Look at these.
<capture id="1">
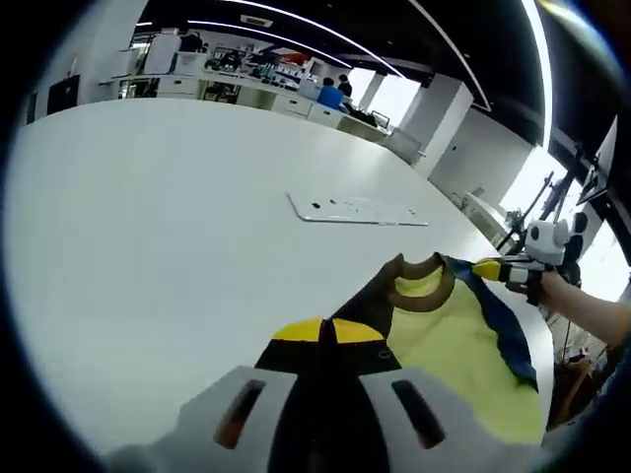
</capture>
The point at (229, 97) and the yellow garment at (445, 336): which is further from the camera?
The point at (229, 97)
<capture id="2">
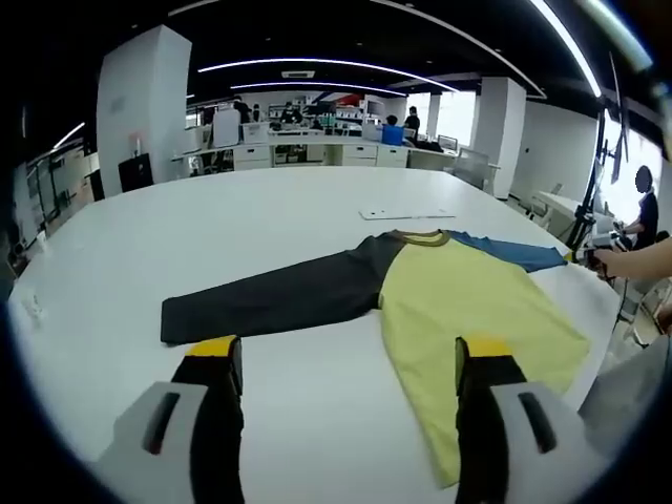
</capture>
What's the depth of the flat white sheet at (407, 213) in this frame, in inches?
Approximately 22.7 inches
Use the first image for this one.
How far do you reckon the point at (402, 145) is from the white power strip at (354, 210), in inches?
Approximately 106.6 inches
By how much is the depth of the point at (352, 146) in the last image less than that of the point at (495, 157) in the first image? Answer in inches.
43.1 inches
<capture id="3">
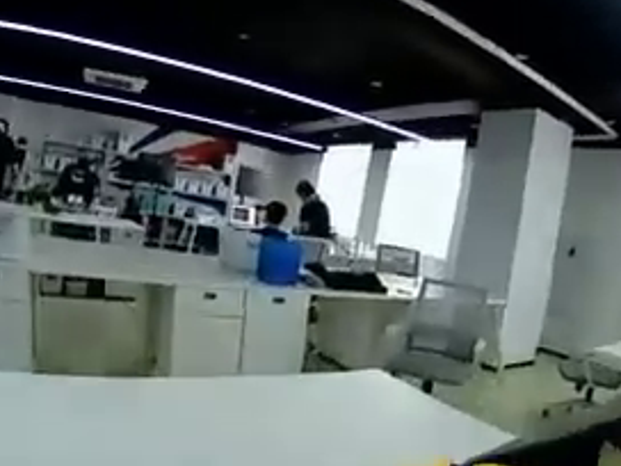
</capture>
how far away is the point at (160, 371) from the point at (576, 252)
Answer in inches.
Approximately 181.2 inches
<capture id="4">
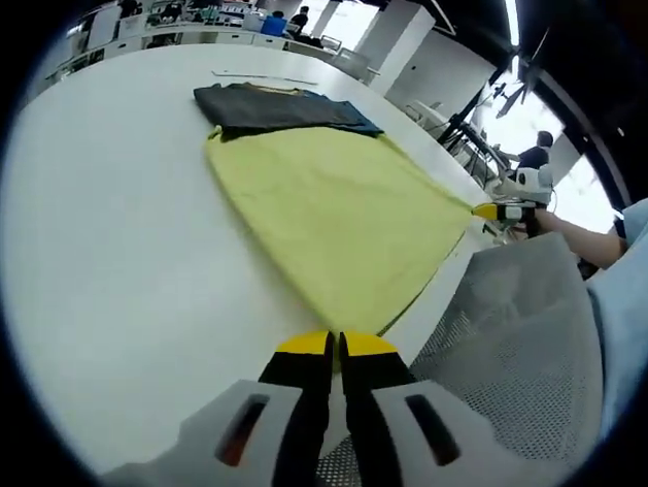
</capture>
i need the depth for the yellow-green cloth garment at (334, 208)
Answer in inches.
Approximately 8.1 inches
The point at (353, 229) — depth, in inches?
Approximately 7.9 inches
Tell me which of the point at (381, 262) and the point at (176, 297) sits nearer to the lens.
The point at (176, 297)
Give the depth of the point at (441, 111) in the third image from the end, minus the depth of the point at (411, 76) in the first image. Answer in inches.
41.7 inches
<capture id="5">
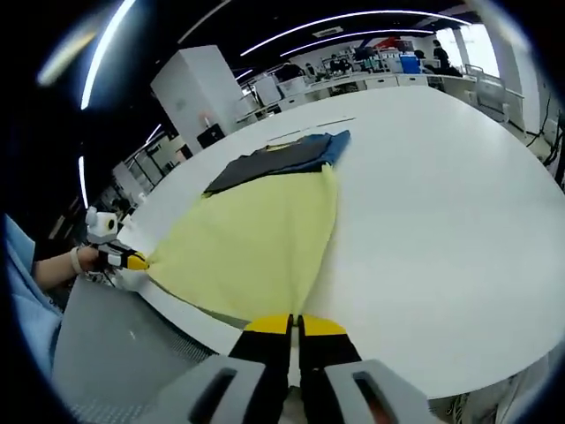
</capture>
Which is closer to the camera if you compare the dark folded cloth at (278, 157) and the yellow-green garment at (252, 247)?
The yellow-green garment
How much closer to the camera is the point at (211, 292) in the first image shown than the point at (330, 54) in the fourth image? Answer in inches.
78.0 inches
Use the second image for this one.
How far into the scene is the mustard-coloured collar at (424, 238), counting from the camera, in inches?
Approximately 17.9 inches
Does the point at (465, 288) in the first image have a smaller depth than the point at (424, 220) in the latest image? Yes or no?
No
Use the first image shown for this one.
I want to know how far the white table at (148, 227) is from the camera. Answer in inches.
Approximately 5.2 inches
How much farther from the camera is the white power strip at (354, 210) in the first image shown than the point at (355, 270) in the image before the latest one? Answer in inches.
5.1 inches
